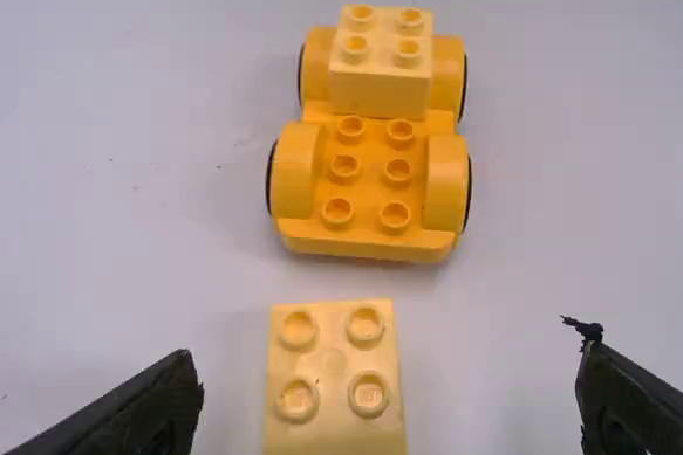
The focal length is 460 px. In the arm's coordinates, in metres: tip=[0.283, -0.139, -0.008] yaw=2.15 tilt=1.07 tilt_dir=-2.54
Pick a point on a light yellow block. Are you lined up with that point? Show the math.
Light yellow block: at (381, 54)
Going straight down, the gripper lands at: (389, 385)
Error right in the picture ~ -0.001 m
Error up in the picture ~ 0.094 m
Picture right, in the arm's axes = (cos(yaw), sin(yaw)) = (cos(2.15), sin(2.15)) = (-0.547, 0.837)
Picture up, in the arm's axes = (-sin(yaw), cos(yaw)) = (-0.837, -0.547)
Move = error right * picture right + error up * picture up = -0.001 * (-0.547, 0.837) + 0.094 * (-0.837, -0.547) = (-0.078, -0.052) m
Goal = tip + move = (0.283, -0.139) + (-0.078, -0.052) = (0.205, -0.191) m
Distance to move = sqrt((-0.078)**2 + (-0.052)**2) = 0.094 m
Lined up (within 0.02 m)? 0.094 >= 0.02, so no
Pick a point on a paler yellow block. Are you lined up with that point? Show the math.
Paler yellow block: at (334, 407)
Going straight down, the gripper lands at: (389, 385)
Error right in the picture ~ -0.012 m
Error up in the picture ~ -0.004 m
Picture right, in the arm's axes = (cos(yaw), sin(yaw)) = (cos(2.15), sin(2.15)) = (-0.547, 0.837)
Picture up, in the arm's axes = (-sin(yaw), cos(yaw)) = (-0.837, -0.547)
Move = error right * picture right + error up * picture up = -0.012 * (-0.547, 0.837) + (-0.004) * (-0.837, -0.547) = (0.010, -0.008) m
Goal = tip + move = (0.283, -0.139) + (0.010, -0.008) = (0.293, -0.147) m
Distance to move = sqrt(0.010**2 + (-0.008)**2) = 0.013 m
Lined up (within 0.02 m)? 0.013 < 0.02, so yes
